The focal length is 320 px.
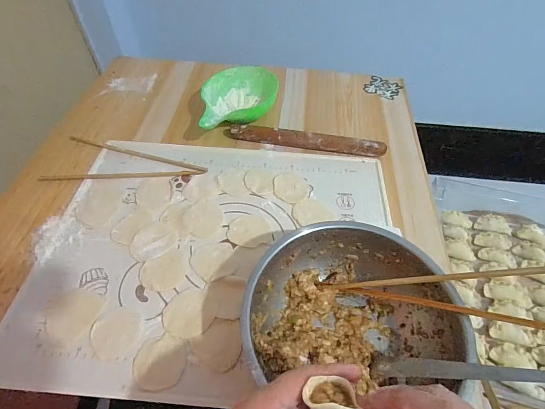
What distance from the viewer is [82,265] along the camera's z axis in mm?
439

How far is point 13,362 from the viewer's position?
0.36 m

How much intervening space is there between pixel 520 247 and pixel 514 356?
0.21m

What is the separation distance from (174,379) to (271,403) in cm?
19.9

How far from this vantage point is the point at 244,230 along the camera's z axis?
18.99 inches

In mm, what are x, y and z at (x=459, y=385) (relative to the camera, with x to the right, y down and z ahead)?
(171, 166, 297)

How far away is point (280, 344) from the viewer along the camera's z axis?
1.183 feet

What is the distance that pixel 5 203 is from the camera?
49.6cm

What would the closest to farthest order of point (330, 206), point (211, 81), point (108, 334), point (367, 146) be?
point (108, 334), point (330, 206), point (367, 146), point (211, 81)

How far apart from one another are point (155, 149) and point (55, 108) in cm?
59.5

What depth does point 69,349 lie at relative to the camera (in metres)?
0.38

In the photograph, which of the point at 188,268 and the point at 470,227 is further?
the point at 470,227

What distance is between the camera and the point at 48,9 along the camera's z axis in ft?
2.93

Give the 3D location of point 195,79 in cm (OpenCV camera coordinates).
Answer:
(-17.4, -28.0, 72.9)

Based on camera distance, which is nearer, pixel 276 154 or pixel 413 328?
pixel 413 328

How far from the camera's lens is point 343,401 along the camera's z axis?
0.692 ft

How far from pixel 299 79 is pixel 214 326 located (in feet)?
1.87

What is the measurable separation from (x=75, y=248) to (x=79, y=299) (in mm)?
80

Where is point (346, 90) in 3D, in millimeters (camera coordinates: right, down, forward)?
(167, -254, 726)

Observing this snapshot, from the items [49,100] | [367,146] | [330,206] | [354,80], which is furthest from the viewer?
[49,100]

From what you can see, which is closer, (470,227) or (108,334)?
(108,334)

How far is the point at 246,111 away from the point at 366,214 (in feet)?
0.92

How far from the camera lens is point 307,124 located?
647 millimetres
